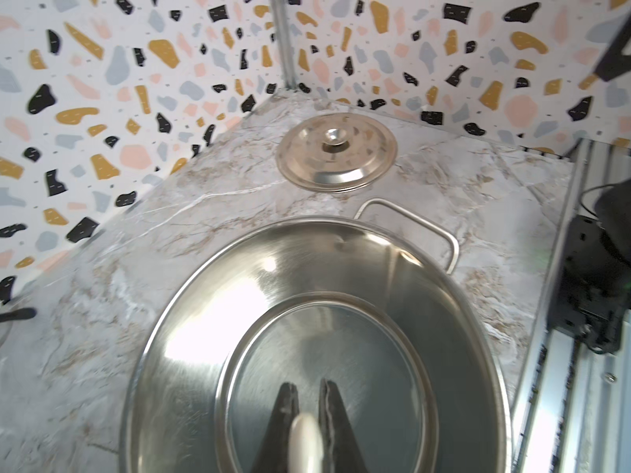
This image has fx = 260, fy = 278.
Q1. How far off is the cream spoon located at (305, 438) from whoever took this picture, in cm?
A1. 7.4 cm.

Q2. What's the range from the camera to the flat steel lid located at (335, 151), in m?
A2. 0.567 m.

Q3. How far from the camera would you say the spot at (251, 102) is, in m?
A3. 0.746 m.

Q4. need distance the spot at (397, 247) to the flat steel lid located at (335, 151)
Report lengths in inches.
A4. 14.7 in.

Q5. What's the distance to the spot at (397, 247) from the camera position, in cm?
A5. 23.9 cm.

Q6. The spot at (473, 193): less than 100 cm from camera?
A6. Yes.

